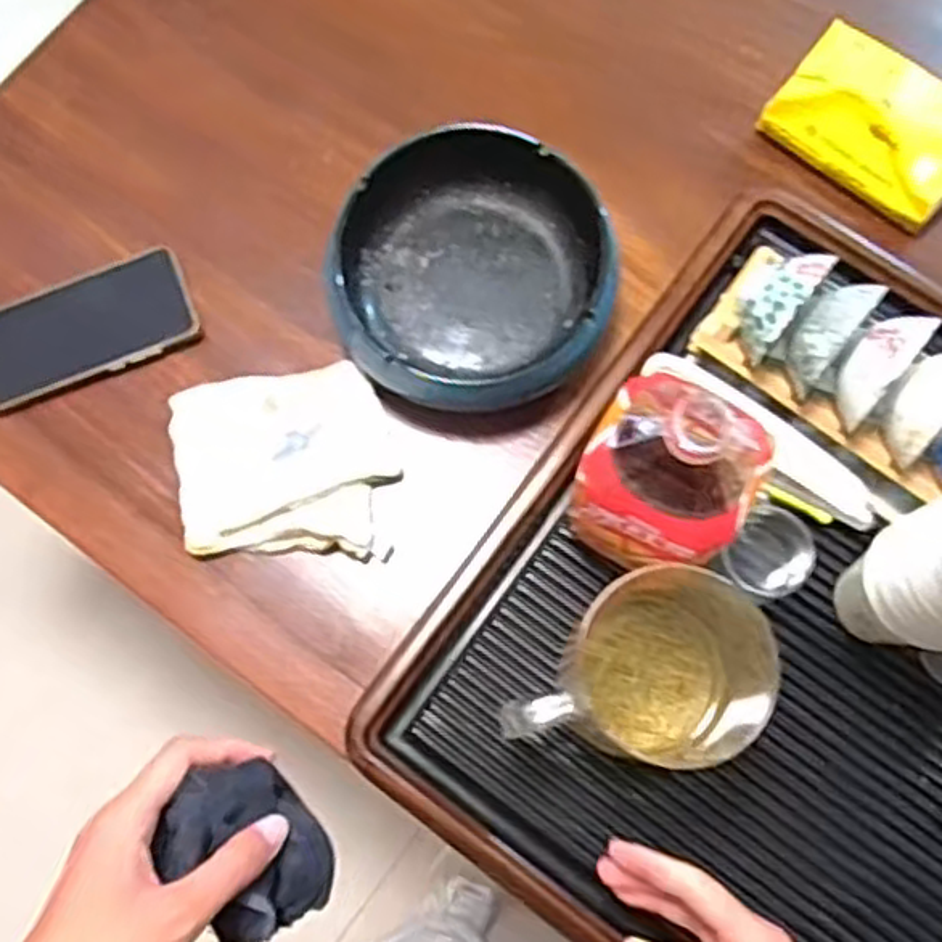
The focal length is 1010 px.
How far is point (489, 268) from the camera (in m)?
0.69
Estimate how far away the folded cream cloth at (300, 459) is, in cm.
71.4
